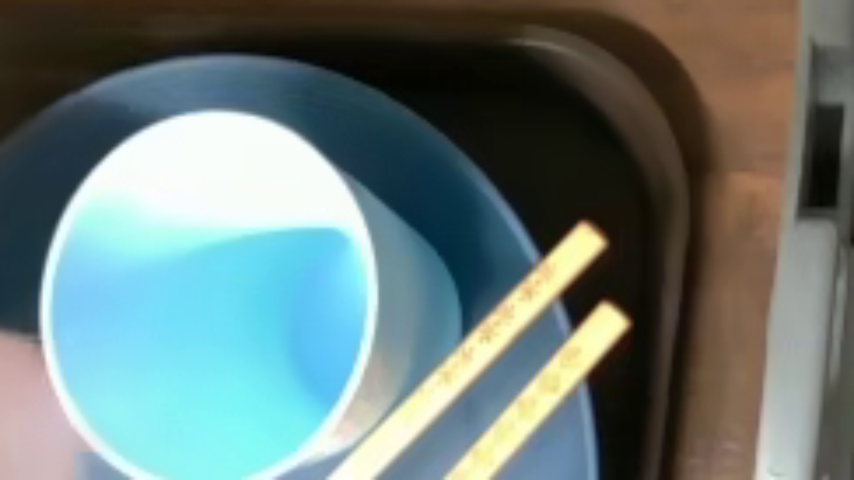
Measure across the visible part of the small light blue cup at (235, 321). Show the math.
Real span: about 7.8 cm
Edges: (90, 176), (353, 439)
Apparent span = sqrt((353 - 90)^2 + (439 - 176)^2) = 372 px
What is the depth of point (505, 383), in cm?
25.6
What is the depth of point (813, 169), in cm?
19.3
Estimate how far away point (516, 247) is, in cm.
25.0
